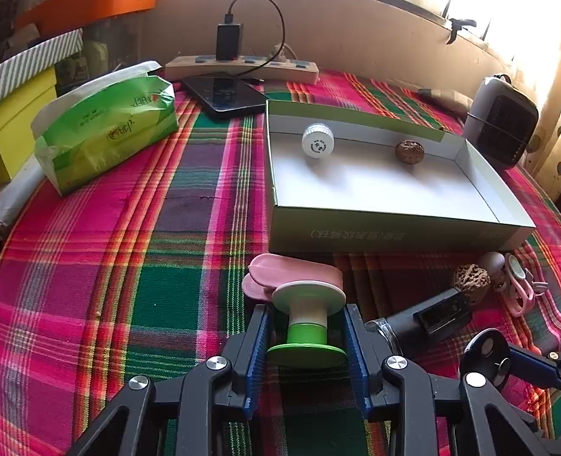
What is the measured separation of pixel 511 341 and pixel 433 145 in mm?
225

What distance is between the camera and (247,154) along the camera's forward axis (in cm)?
22.0

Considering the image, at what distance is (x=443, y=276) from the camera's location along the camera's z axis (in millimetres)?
154

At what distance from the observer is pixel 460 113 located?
0.429 metres

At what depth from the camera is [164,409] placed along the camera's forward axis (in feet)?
0.202

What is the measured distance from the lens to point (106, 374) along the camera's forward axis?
0.308 ft

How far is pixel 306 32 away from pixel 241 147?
418 mm

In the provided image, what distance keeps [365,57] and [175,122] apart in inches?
18.86

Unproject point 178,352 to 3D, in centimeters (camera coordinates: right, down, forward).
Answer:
(-5.0, 5.8, 10.9)

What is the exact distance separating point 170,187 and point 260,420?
162 millimetres

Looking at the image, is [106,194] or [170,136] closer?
[106,194]

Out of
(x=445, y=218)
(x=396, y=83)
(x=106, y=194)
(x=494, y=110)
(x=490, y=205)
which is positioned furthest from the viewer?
(x=396, y=83)

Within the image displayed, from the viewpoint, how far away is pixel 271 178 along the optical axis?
0.467ft

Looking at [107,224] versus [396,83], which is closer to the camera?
[107,224]

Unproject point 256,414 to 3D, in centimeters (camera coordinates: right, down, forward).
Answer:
(-1.2, 8.0, 9.4)

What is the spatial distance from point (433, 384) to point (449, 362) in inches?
2.96

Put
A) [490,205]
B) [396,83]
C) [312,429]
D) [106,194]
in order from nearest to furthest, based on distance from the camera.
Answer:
[312,429]
[106,194]
[490,205]
[396,83]

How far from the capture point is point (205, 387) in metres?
0.065

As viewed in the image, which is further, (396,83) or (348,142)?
(396,83)

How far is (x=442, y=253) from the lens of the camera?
0.166m

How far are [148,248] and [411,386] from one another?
0.491ft

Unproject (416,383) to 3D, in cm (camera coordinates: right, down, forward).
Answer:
(3.9, 4.5, 6.0)

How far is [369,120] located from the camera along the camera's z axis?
23.8 cm
